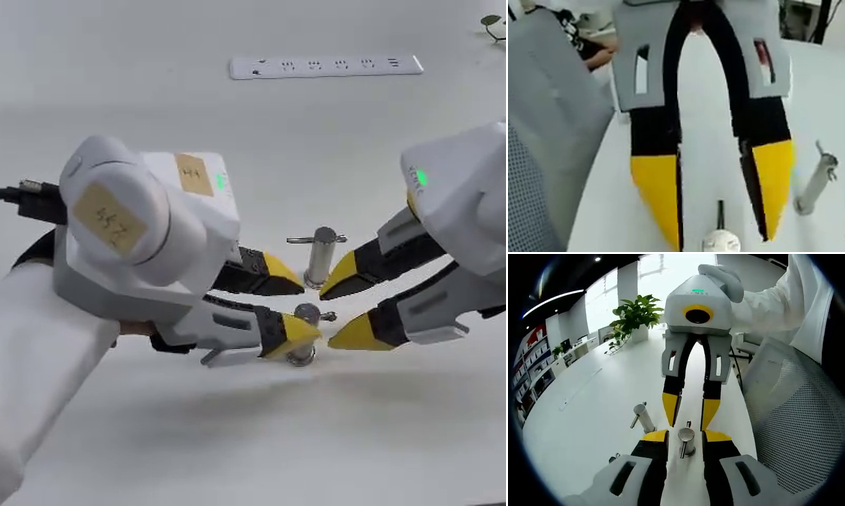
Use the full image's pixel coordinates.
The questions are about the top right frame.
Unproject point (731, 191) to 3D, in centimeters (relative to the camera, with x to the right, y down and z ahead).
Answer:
(4.8, 5.7, 20.7)

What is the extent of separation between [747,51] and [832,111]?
0.811 ft

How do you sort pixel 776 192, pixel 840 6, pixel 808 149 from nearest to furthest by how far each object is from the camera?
pixel 776 192 → pixel 808 149 → pixel 840 6

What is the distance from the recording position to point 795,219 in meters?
0.18

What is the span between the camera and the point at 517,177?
18.2 cm

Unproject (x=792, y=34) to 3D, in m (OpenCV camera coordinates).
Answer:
(1.161, -1.013, 2.291)

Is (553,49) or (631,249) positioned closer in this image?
(631,249)

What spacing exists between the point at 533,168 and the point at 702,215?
0.16m

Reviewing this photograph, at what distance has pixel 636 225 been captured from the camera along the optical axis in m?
0.19

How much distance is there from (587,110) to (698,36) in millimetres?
319

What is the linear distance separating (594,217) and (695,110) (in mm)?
170

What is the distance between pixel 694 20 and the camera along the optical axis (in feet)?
0.46

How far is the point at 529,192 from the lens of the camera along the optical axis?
0.621 ft

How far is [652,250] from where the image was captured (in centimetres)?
17.2

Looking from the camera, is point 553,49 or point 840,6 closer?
point 553,49

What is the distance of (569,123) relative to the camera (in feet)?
0.83

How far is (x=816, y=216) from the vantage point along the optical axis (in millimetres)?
178
